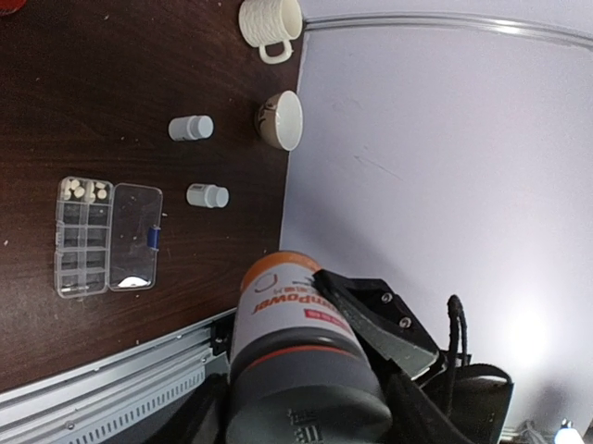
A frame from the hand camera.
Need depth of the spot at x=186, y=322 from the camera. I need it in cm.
47.0 cm
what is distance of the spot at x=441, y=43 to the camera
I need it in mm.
640 mm
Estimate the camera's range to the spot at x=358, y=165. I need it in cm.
73.5 cm
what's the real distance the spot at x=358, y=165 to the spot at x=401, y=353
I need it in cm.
63.8 cm
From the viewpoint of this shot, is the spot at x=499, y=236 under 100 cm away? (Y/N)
Y
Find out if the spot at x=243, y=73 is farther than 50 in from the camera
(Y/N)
N
